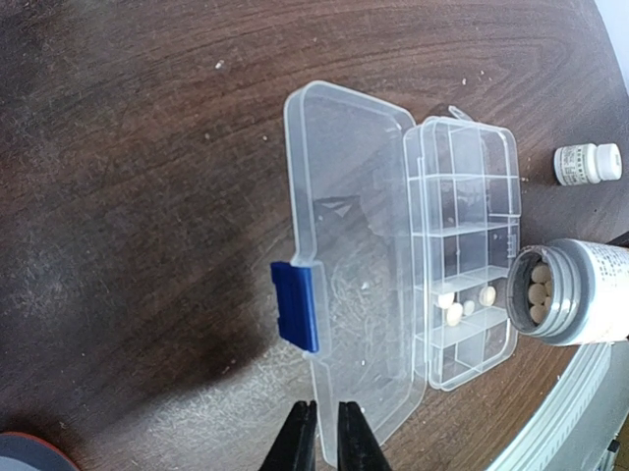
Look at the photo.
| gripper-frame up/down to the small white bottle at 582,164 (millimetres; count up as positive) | +65 |
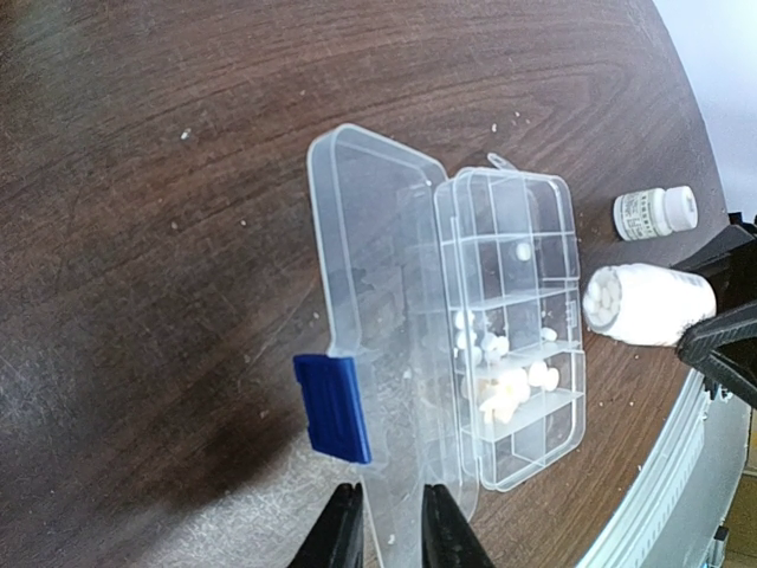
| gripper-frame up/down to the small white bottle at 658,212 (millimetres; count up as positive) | +52 |
